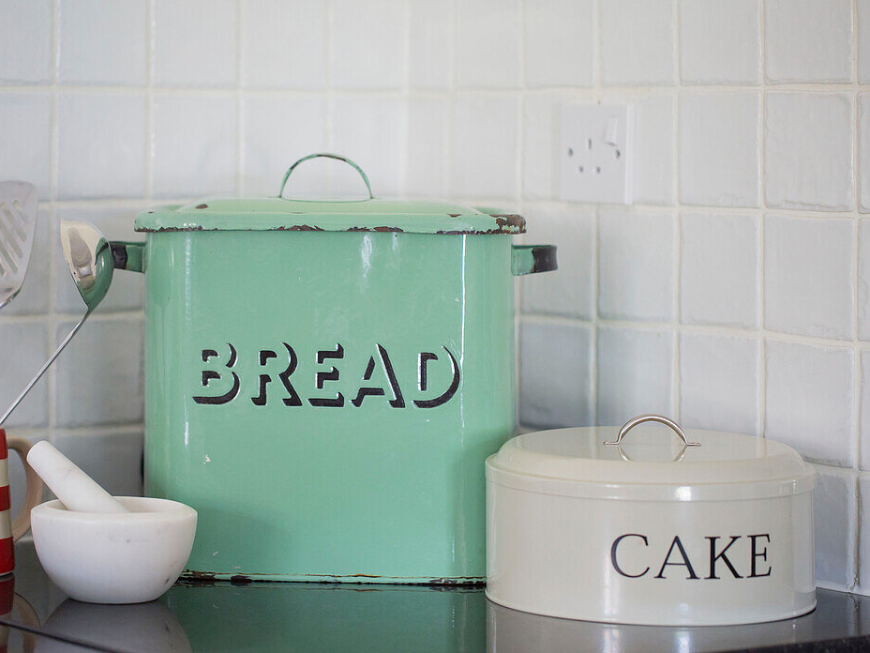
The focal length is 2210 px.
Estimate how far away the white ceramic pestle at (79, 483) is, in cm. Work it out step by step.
Edge pixels: (36, 442), (120, 513)
Real span ≈ 8.2 cm
Span in the image = sqrt((120 - 36)^2 + (513 - 442)^2) = 110 px
Distance from the camera = focal length * real span / span in the image = 2210 * 8.2 / 110 = 164.7 cm
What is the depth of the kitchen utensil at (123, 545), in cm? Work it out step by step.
Edge pixels: (31, 535), (196, 529)
Real span ≈ 12.2 cm
Span in the image = sqrt((196 - 31)^2 + (535 - 529)^2) = 165 px
Distance from the camera = focal length * real span / span in the image = 2210 * 12.2 / 165 = 163.4 cm
